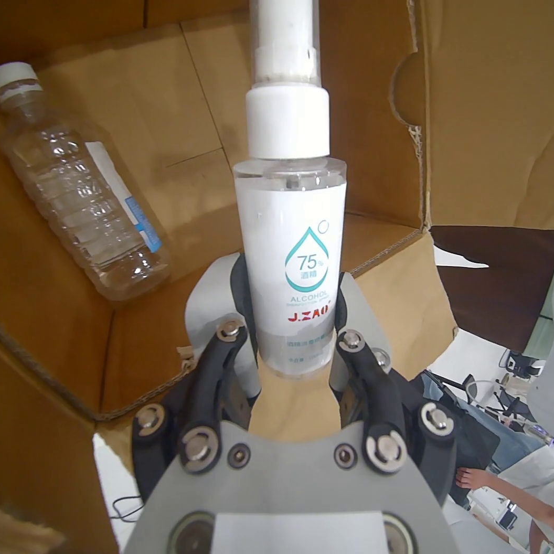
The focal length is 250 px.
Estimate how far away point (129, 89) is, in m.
0.21
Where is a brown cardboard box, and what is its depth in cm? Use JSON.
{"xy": [504, 98], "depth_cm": 13.9}
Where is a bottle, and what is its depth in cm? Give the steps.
Pixel: (289, 189)
Opposite edges: (235, 189), (345, 189)
Size in pixels = 345 - 235 = 110 px
Actual size ≈ 3.9 cm
Distance = focal length * actual size / size in pixels = 250 * 3.9 / 110 = 8.9 cm
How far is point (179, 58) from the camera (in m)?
0.22
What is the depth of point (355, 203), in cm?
28.9
